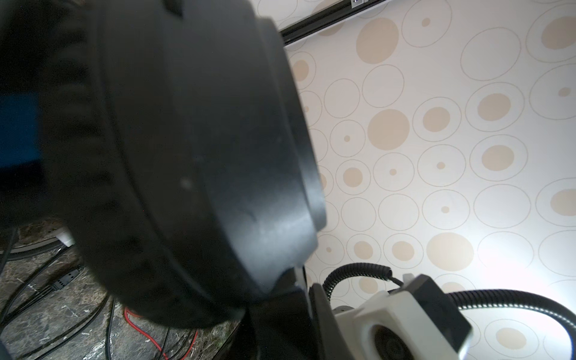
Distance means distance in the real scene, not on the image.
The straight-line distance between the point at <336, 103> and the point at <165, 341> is sixty-six centimetres.
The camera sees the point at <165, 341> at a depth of thirty-seven centimetres.
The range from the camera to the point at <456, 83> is forty-nine centimetres.
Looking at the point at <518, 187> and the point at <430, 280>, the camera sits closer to the point at <430, 280>.
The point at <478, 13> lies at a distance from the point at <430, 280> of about sixty-five centimetres.
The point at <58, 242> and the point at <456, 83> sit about eighty-one centimetres from each other.
